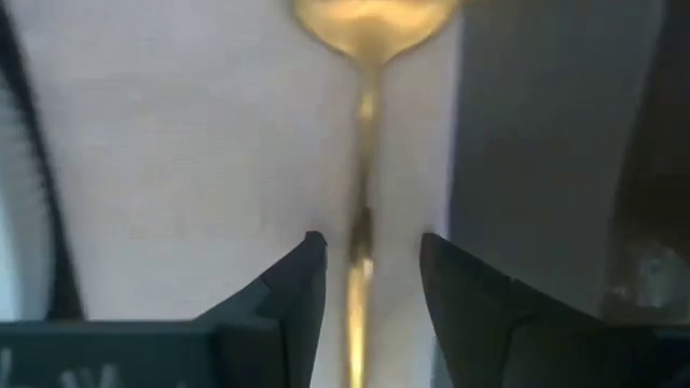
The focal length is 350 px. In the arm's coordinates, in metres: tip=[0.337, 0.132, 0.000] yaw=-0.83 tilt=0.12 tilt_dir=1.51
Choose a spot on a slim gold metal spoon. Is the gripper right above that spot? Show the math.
Slim gold metal spoon: at (364, 162)
Going straight down, the gripper lands at: (379, 252)
Offset right in the picture ~ -0.005 m
Offset up in the picture ~ 0.029 m
Picture right, in the arm's axes = (cos(yaw), sin(yaw)) = (cos(-0.83), sin(-0.83)) = (0.675, -0.738)
Picture up, in the arm's axes = (-sin(yaw), cos(yaw)) = (0.738, 0.675)
Move = offset right * picture right + offset up * picture up = -0.005 * (0.675, -0.738) + 0.029 * (0.738, 0.675) = (0.018, 0.023) m
Target = tip + move = (0.337, 0.132) + (0.018, 0.023) = (0.355, 0.155) m
Length of the move = sqrt(0.018**2 + 0.023**2) = 0.029 m
Lined up (within 0.02 m)? 0.029 >= 0.02, so no
